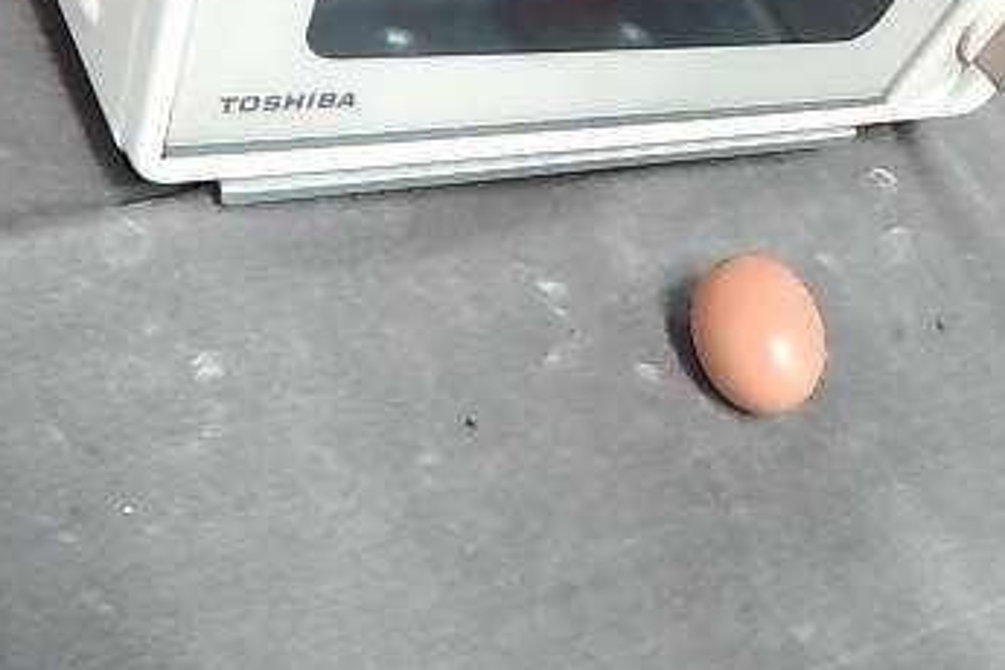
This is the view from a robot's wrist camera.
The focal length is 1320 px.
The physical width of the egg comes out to 46 mm.
